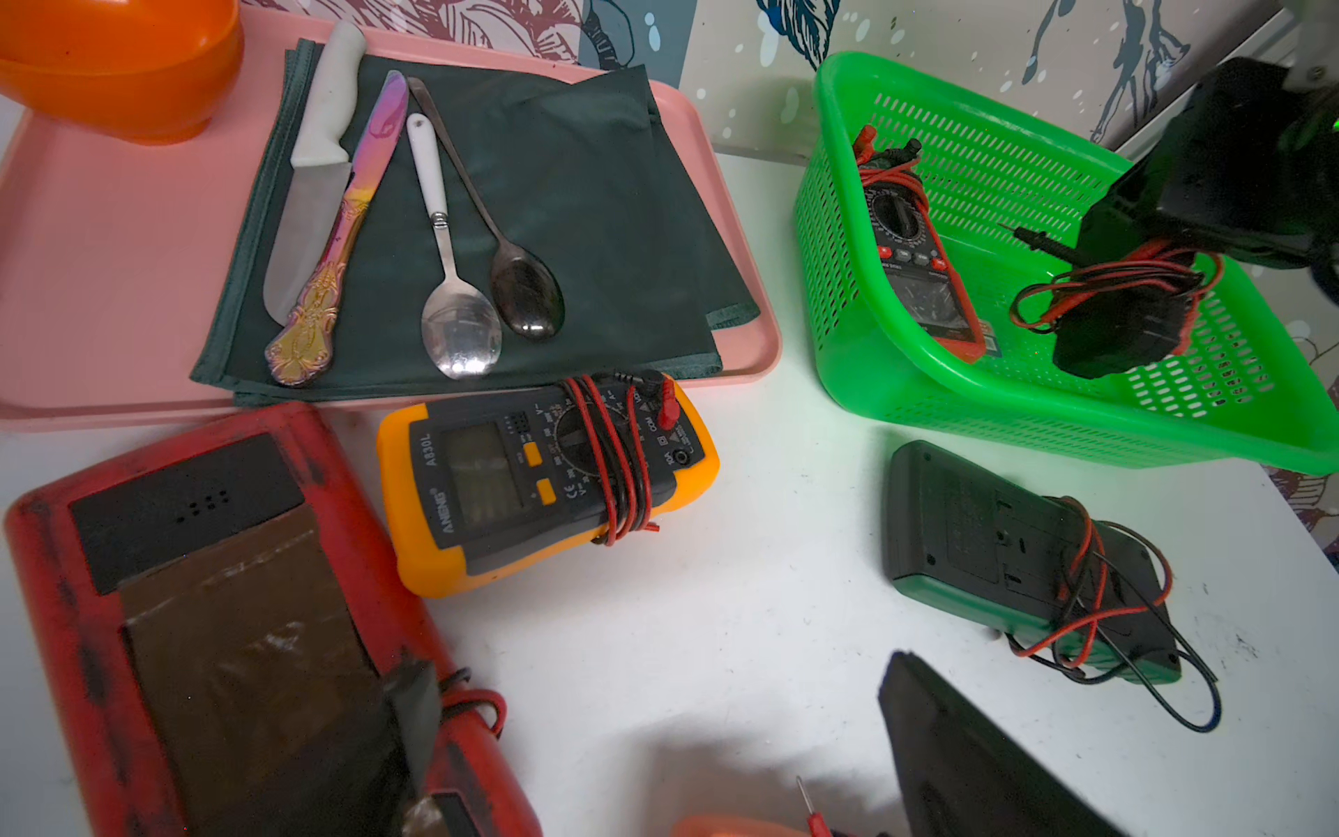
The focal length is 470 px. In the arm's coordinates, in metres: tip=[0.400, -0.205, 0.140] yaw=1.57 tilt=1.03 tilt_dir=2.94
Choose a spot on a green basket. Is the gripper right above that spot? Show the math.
Green basket: at (1146, 423)
Spot straight below the gripper: (571, 688)
Gap right in the picture ~ 0.269 m
Gap up in the picture ~ 0.109 m
Picture right, in the arm's axes = (cos(yaw), sin(yaw)) = (cos(1.57), sin(1.57)) = (0.001, 1.000)
Picture up, in the arm's axes = (-sin(yaw), cos(yaw)) = (-1.000, 0.001)
Move = gap right * picture right + gap up * picture up = 0.269 * (0.001, 1.000) + 0.109 * (-1.000, 0.001) = (-0.109, 0.269) m
New position = tip + move = (0.400, -0.205) + (-0.109, 0.269) = (0.291, 0.064) m
Length of the move = sqrt((-0.109)**2 + 0.269**2) = 0.290 m
Lined up (within 0.02 m)? 0.290 >= 0.02, so no
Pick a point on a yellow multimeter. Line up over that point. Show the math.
Yellow multimeter: at (490, 475)
Spot straight below the gripper: (571, 688)
Gap right in the picture ~ -0.044 m
Gap up in the picture ~ 0.068 m
Picture right, in the arm's axes = (cos(yaw), sin(yaw)) = (cos(1.57), sin(1.57)) = (0.001, 1.000)
Picture up, in the arm's axes = (-sin(yaw), cos(yaw)) = (-1.000, 0.001)
Move = gap right * picture right + gap up * picture up = -0.044 * (0.001, 1.000) + 0.068 * (-1.000, 0.001) = (-0.068, -0.044) m
New position = tip + move = (0.400, -0.205) + (-0.068, -0.044) = (0.332, -0.249) m
Length of the move = sqrt((-0.068)**2 + (-0.044)**2) = 0.081 m
Lined up before moving (within 0.02 m)? 0.081 >= 0.02, so no
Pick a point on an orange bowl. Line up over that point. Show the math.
Orange bowl: at (109, 82)
Spot straight below the gripper: (571, 688)
Gap right in the picture ~ -0.226 m
Gap up in the picture ~ 0.211 m
Picture right, in the arm's axes = (cos(yaw), sin(yaw)) = (cos(1.57), sin(1.57)) = (0.001, 1.000)
Picture up, in the arm's axes = (-sin(yaw), cos(yaw)) = (-1.000, 0.001)
Move = gap right * picture right + gap up * picture up = -0.226 * (0.001, 1.000) + 0.211 * (-1.000, 0.001) = (-0.211, -0.226) m
New position = tip + move = (0.400, -0.205) + (-0.211, -0.226) = (0.189, -0.431) m
Length of the move = sqrt((-0.211)**2 + (-0.226)**2) = 0.309 m
Lined up before moving (within 0.02 m)? 0.309 >= 0.02, so no
